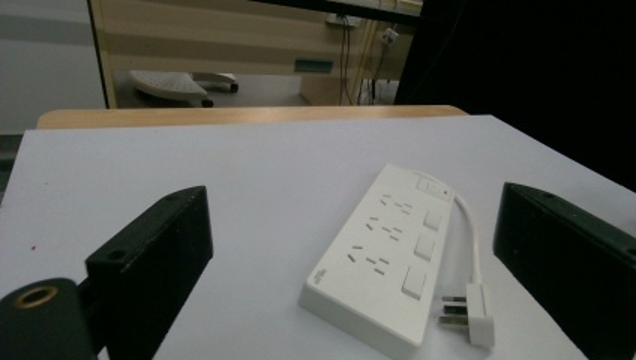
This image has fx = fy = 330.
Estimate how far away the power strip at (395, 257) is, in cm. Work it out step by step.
Physical size ≈ 8.1 cm
Edge pixels: (344, 228), (435, 280)
Size in pixels = √((435 − 344)² + (280 − 228)²) = 105 px
Depth = focal length × physical size ÷ size in pixels = 330 × 8.1 ÷ 105 = 25.5 cm
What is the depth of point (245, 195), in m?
0.324
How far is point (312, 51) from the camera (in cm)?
150.1
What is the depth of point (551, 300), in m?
0.078
